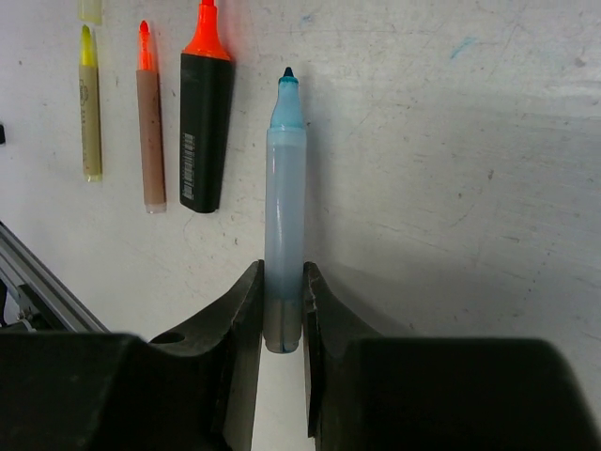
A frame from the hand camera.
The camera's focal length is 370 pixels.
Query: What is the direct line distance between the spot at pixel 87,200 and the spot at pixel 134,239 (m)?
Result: 0.079 metres
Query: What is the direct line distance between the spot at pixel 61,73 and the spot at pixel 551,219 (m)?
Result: 0.351 metres
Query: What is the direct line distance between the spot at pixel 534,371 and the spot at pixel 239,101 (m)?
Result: 0.163 metres
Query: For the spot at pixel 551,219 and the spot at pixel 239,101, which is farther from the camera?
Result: the spot at pixel 239,101
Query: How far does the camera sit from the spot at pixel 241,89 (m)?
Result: 0.168 metres
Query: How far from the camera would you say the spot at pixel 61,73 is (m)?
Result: 0.296 metres
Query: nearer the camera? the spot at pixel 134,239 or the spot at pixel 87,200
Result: the spot at pixel 134,239
